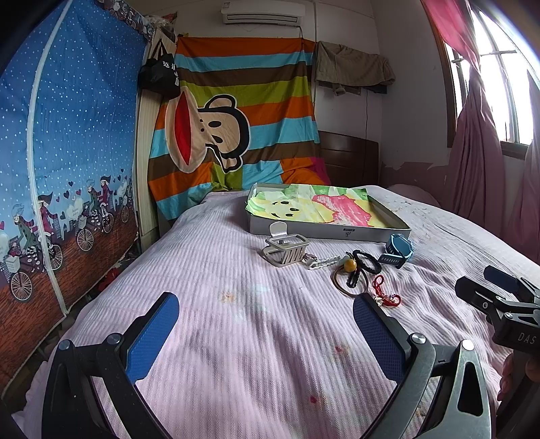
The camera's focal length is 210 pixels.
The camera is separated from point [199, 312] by 0.165 m.
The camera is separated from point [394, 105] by 1.361 m.
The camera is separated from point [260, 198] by 0.535 m.
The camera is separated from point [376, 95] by 1.510 m.
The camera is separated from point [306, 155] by 1.508 m.
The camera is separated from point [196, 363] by 0.122 m.
